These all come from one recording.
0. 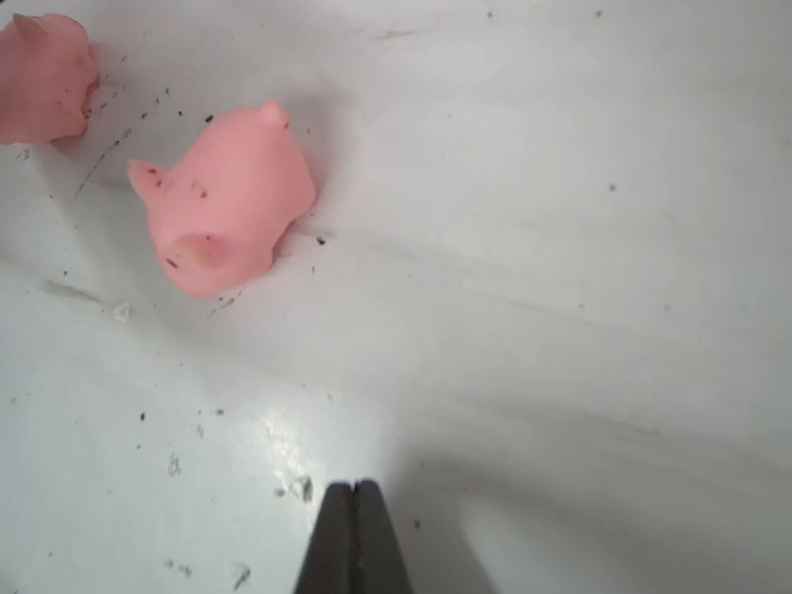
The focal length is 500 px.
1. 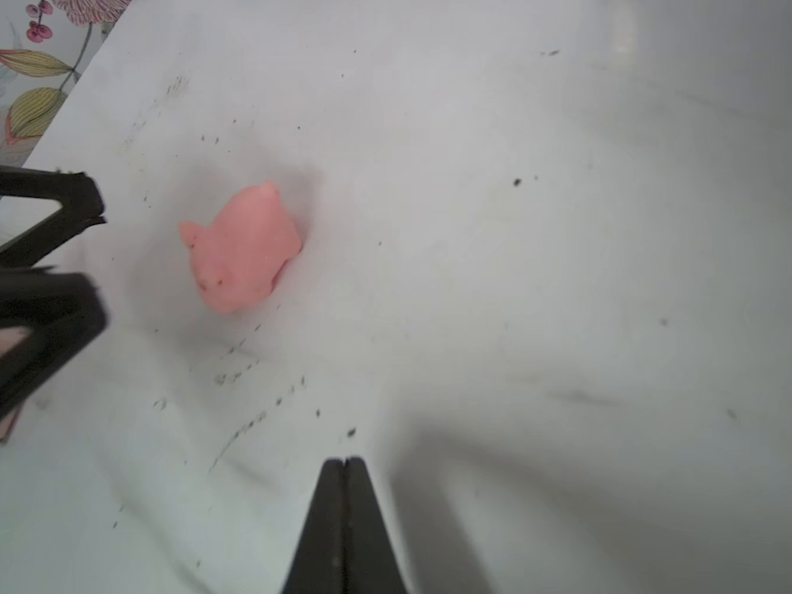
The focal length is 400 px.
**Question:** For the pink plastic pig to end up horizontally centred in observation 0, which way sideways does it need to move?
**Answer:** Right

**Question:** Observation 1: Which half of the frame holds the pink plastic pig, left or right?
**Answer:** Left

